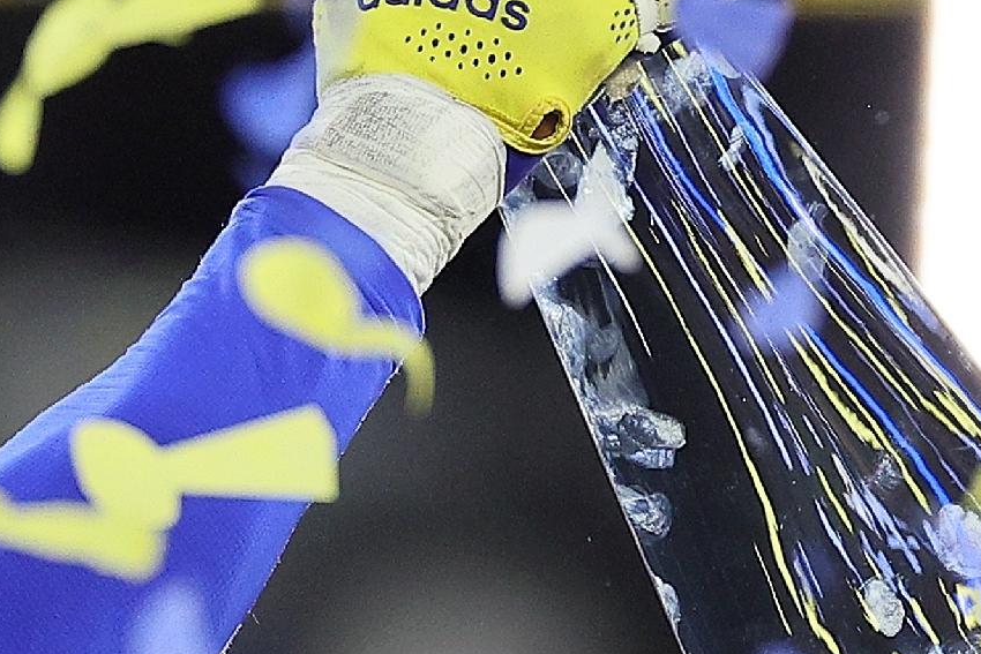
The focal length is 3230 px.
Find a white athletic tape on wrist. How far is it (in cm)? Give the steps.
Pixel: (399, 166)
Edge pixels: (311, 118), (488, 212)
Span in the image = sqrt((488 - 311)^2 + (212 - 118)^2) = 200 px
Physical span: about 7.2 cm
Depth = focal length * physical span / span in the image = 3230 * 7.2 / 200 = 116.3 cm
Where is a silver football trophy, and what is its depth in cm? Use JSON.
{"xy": [712, 183], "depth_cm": 127.1}
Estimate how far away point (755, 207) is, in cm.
127.1
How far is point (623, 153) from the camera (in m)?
1.270
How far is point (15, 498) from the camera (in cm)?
106.5
